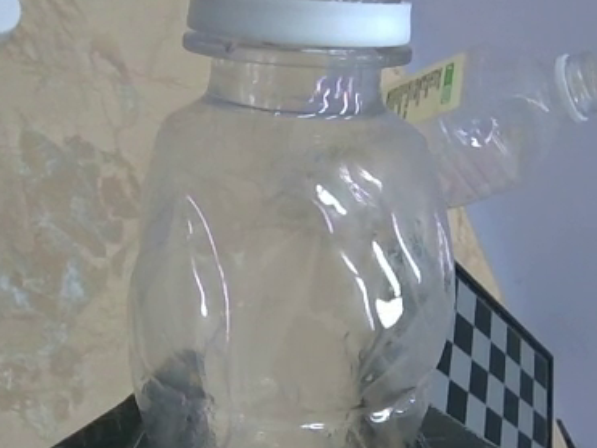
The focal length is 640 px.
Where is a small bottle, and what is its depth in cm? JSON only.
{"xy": [489, 108], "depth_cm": 38.0}
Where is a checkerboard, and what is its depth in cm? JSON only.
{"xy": [493, 379], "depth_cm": 64.9}
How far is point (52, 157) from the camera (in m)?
0.36
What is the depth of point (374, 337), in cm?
8.3
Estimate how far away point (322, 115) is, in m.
0.08
